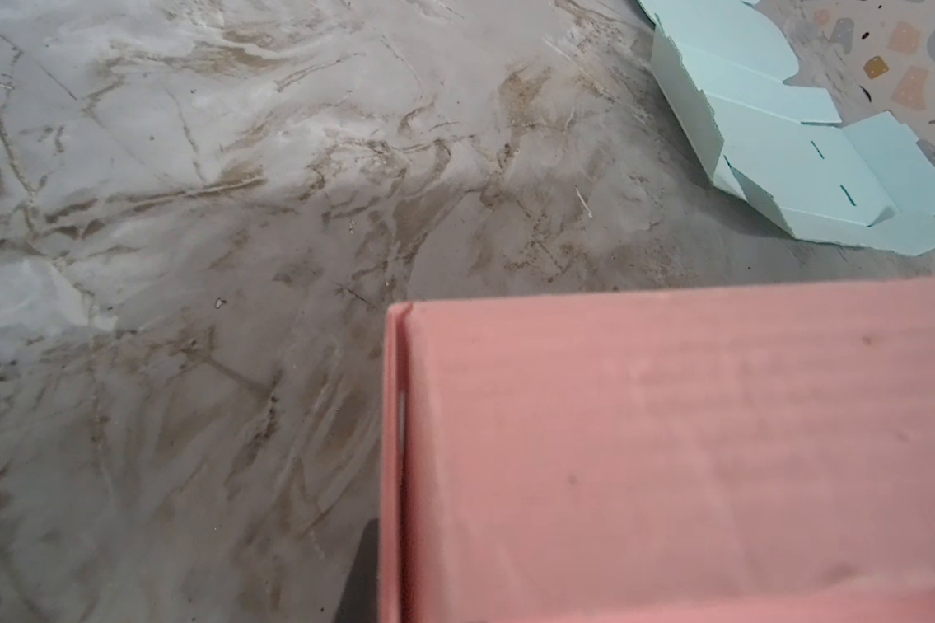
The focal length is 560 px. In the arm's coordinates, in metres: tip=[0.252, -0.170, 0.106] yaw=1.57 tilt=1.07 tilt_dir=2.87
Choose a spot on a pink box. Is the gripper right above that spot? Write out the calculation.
Pink box: at (802, 494)
Where the gripper would land: (400, 559)
Error right in the picture ≈ 0.017 m
Error up in the picture ≈ 0.003 m
Picture right, in the arm's axes = (cos(yaw), sin(yaw)) = (cos(1.57), sin(1.57)) = (0.001, 1.000)
Picture up, in the arm's axes = (-sin(yaw), cos(yaw)) = (-1.000, 0.001)
Move = error right × picture right + error up × picture up = 0.017 × (0.001, 1.000) + 0.003 × (-1.000, 0.001) = (-0.003, 0.017) m
Goal = tip + move = (0.252, -0.170) + (-0.003, 0.017) = (0.249, -0.153) m
Distance to move = √((-0.003)² + 0.017²) = 0.017 m
Lined up (within 0.02 m)? 0.017 < 0.02, so yes
